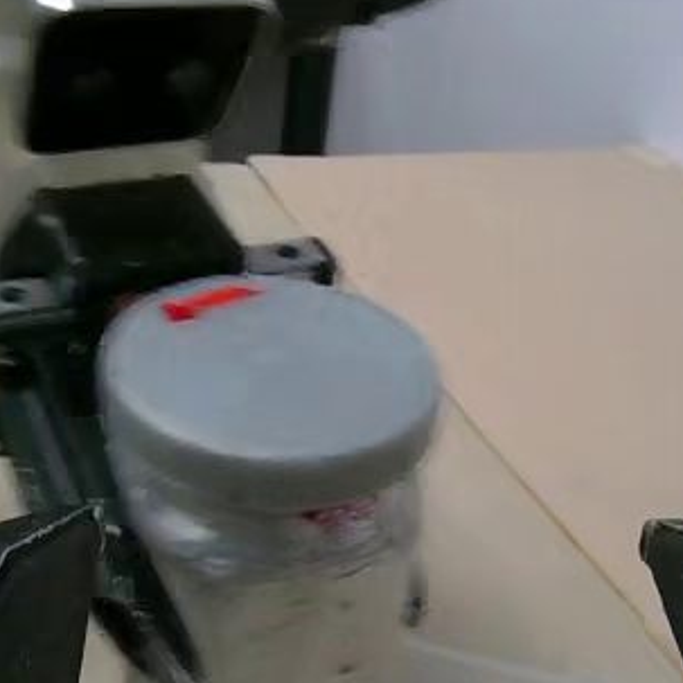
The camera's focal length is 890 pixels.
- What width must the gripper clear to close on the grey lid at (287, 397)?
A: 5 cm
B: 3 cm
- A
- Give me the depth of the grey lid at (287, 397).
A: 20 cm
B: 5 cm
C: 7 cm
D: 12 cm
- D
